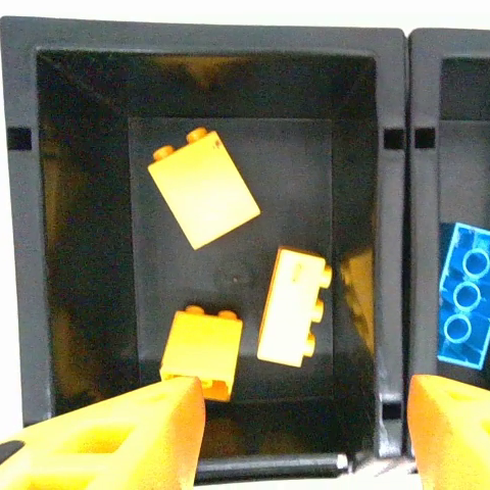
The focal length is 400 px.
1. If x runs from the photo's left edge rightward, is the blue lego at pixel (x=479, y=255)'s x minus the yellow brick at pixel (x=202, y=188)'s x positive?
yes
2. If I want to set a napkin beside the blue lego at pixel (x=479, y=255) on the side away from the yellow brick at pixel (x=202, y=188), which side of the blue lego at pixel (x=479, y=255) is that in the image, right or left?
right
